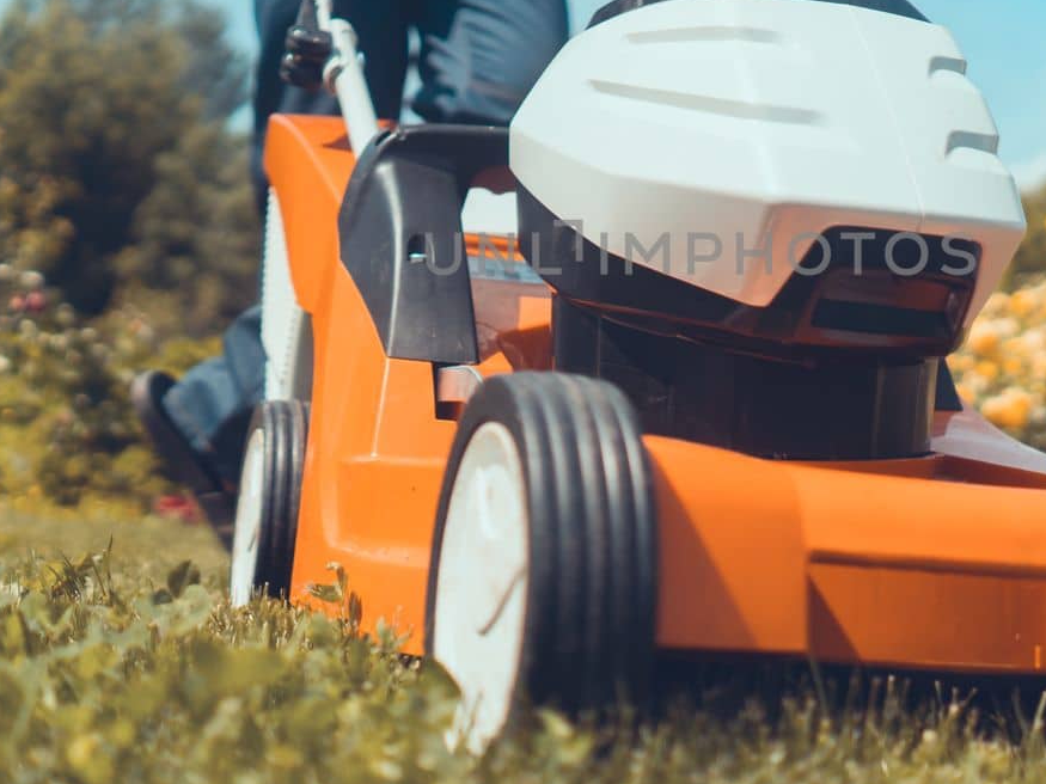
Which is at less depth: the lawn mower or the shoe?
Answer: Going with the lawn mower.
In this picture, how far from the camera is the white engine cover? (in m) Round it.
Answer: Depth: 1.3 m.
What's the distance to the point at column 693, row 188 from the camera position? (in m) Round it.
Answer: About 1.3 m from the camera.
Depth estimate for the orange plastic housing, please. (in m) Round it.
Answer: Maybe 1.2 m.
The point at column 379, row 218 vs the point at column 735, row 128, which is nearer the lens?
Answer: The point at column 735, row 128 sits closer.
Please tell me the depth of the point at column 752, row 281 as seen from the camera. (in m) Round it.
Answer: Looks like 1.3 m.
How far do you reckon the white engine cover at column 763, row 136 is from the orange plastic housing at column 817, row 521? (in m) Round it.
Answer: Estimated: 0.2 m.
